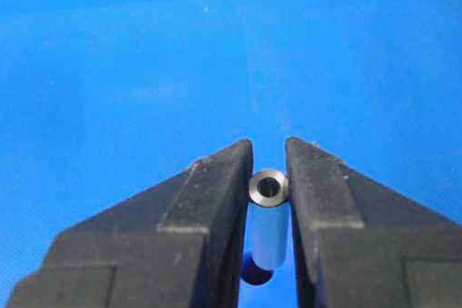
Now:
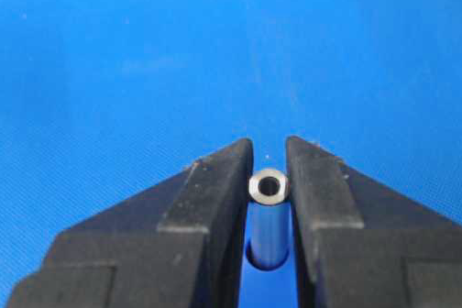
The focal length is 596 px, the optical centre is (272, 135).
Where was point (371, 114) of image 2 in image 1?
[360, 143]
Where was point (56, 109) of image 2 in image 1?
[73, 132]
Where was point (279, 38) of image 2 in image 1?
[278, 69]
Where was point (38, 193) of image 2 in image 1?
[57, 210]
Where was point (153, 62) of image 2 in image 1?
[162, 90]
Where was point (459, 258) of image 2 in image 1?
on the gripper
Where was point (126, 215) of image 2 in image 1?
on the gripper
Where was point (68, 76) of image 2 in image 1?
[84, 101]
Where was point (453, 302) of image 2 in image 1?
on the gripper
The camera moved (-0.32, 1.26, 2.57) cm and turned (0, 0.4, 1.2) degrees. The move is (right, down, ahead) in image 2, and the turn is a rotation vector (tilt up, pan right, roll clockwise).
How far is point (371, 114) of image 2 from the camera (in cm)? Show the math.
Match in image 1: (360, 143)
Lens distortion: small
With the camera's turn undone = (360, 143) rotated by (0, -0.4, -1.2) degrees = (356, 141)
Disparity in y = 141 - 114 = 27 px
Pixels from centre = 141 - 135 = 6 px
Depth = (focal length · move down - pixels from centre · move ahead) / disparity = (596 · 1.26 - 6 · 2.57) / 27 = (750.96 - 15.42) / 27 = 735.54 / 27 = 27.2 cm
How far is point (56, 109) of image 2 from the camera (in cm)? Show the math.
Match in image 1: (73, 132)
Lens distortion: small
With the camera's turn undone = (73, 132) rotated by (0, -0.4, -1.2) degrees = (68, 136)
Disparity in y = 136 - 109 = 27 px
Pixels from centre = 136 - 135 = 1 px
Depth = (focal length · move down - pixels from centre · move ahead) / disparity = (596 · 1.26 - 1 · 2.57) / 27 = (750.96 - 2.57) / 27 = 748.39 / 27 = 27.7 cm
